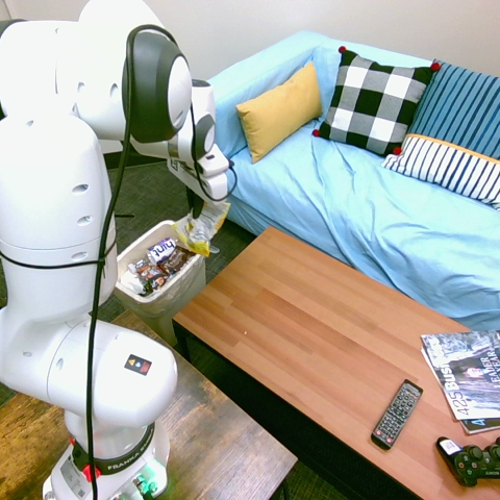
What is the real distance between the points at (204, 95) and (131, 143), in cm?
17.3
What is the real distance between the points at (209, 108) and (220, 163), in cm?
11.7
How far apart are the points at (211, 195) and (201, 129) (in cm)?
17.6
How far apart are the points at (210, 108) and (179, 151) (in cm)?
12.6
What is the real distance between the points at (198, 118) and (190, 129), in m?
0.032
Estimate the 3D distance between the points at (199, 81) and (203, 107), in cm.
6.7
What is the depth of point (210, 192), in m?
0.903
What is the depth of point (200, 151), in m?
0.784
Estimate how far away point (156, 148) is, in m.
0.785
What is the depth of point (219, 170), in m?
0.887
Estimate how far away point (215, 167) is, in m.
0.879
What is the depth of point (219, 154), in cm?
90.4
